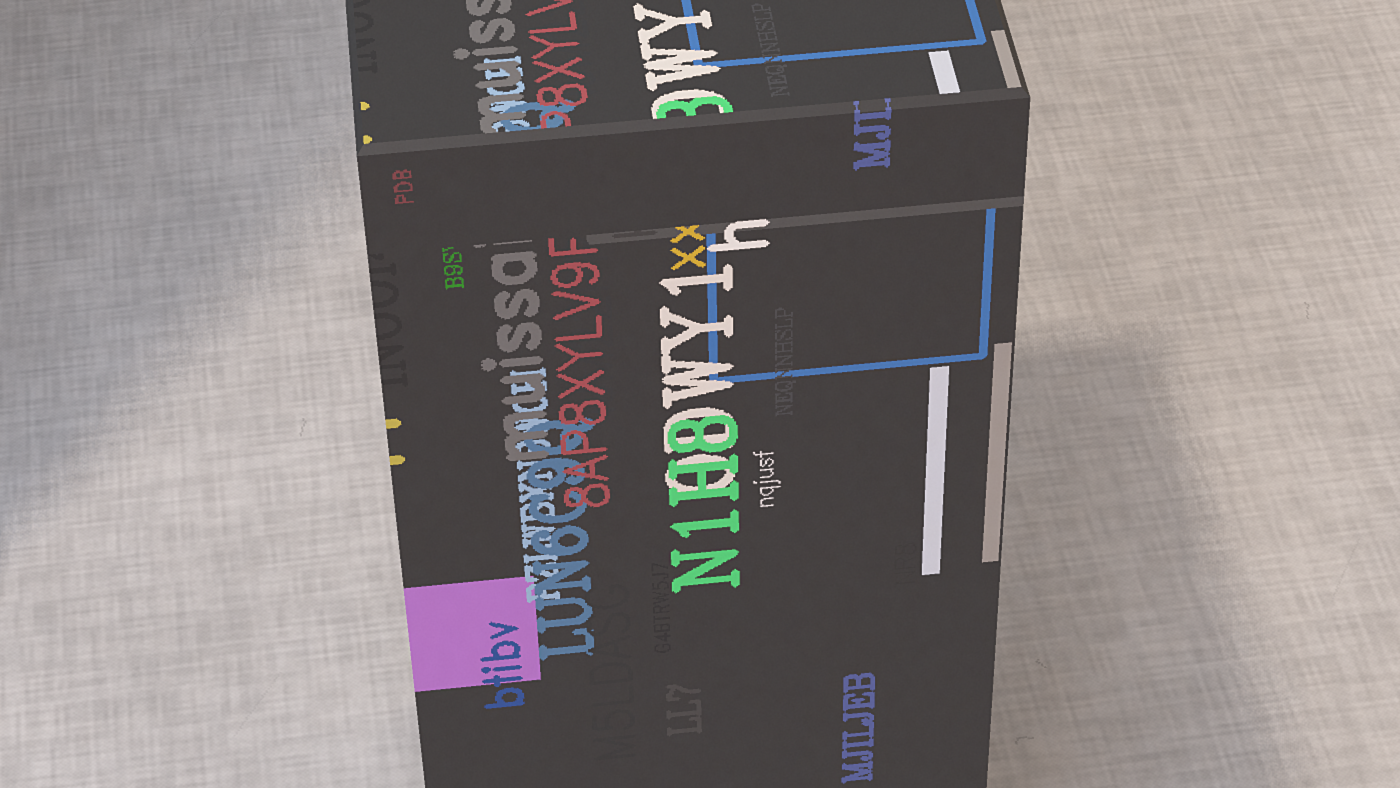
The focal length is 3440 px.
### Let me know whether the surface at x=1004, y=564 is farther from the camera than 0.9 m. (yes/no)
no

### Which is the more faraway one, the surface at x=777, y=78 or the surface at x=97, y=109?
the surface at x=97, y=109

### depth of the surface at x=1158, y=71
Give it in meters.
0.632 m

